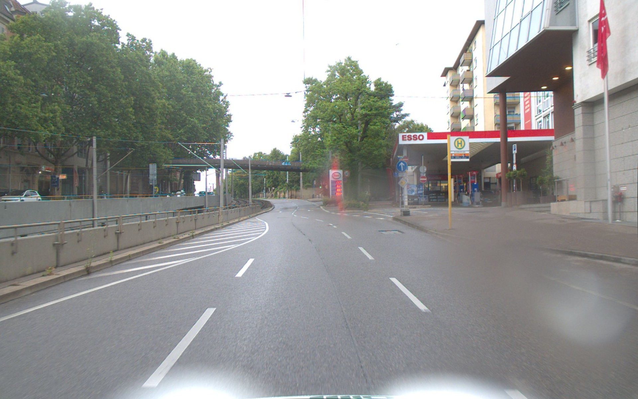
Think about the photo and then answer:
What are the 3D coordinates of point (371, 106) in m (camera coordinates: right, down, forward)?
(4.06, -7.33, 45.95)

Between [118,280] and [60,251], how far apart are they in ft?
6.05

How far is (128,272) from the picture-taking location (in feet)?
35.1

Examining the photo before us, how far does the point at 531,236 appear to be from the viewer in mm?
15956

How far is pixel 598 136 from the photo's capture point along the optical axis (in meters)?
21.0

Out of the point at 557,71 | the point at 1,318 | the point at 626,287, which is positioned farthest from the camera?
the point at 557,71

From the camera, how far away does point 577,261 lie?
39.1ft

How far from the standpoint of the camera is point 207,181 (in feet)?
233

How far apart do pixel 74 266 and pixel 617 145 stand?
1844 centimetres

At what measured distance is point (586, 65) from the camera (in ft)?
68.4

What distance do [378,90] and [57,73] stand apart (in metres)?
34.6

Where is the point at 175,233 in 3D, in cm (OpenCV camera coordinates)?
(-524, 127, 1891)

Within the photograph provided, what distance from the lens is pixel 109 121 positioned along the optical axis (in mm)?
52921

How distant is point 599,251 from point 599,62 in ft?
28.4

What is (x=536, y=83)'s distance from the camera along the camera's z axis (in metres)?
30.2

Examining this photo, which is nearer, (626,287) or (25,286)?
(25,286)

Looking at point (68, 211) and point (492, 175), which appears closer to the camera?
point (68, 211)

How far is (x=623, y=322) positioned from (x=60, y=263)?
9.83m

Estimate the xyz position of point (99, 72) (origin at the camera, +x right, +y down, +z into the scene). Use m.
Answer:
(-22.36, -11.73, 53.50)

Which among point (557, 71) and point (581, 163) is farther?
point (557, 71)

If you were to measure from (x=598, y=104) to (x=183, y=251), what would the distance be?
16507 mm

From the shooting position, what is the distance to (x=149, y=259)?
1313cm

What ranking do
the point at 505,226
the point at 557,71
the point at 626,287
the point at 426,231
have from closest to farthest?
the point at 626,287, the point at 505,226, the point at 426,231, the point at 557,71
